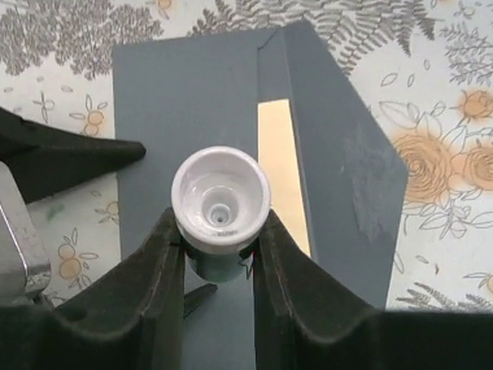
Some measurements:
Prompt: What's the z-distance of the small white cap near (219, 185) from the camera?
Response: The depth of the small white cap near (219, 185) is 102 mm.

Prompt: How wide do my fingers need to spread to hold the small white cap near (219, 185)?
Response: The breadth of the small white cap near (219, 185) is about 19 mm.

